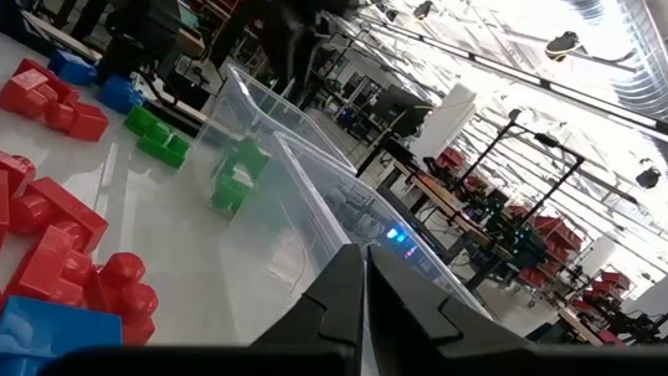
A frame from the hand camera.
When pixel (329, 233) and pixel (422, 61) are compared by distance to the camera, the closer is pixel (329, 233).
The distance from pixel (422, 61) to pixel (112, 127) is 557.4 cm.
Taking depth into account, pixel (596, 9) and pixel (476, 217) are 194.0 cm apart.
